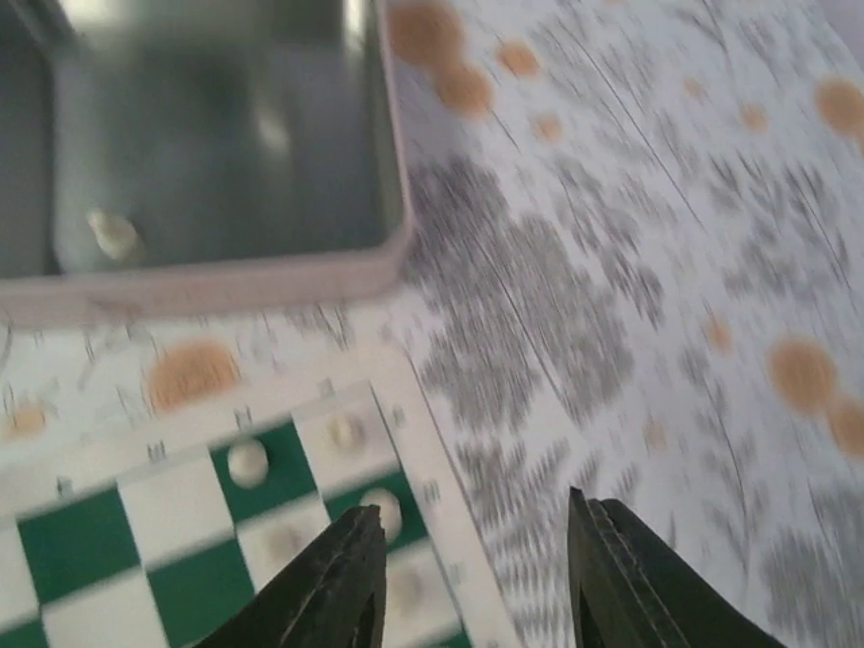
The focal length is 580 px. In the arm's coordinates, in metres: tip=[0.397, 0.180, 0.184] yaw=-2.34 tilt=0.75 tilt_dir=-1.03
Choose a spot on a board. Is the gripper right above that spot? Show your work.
Board: at (107, 546)
Spot straight below the gripper: (405, 509)
Error right in the picture ≈ -0.120 m
Error up in the picture ≈ -0.014 m
Picture right, in the arm's axes = (cos(yaw), sin(yaw)) = (cos(-2.34), sin(-2.34)) = (-0.696, -0.718)
Picture up, in the arm's axes = (-sin(yaw), cos(yaw)) = (0.718, -0.696)
Move = error right * picture right + error up * picture up = -0.120 * (-0.696, -0.718) + (-0.014) * (0.718, -0.696) = (0.073, 0.096) m
Target = tip + move = (0.397, 0.180) + (0.073, 0.096) = (0.470, 0.276) m
Distance to move = sqrt(0.073^2 + 0.096^2) = 0.121 m
Lined up (within 0.02 m)? 0.121 >= 0.02, so no
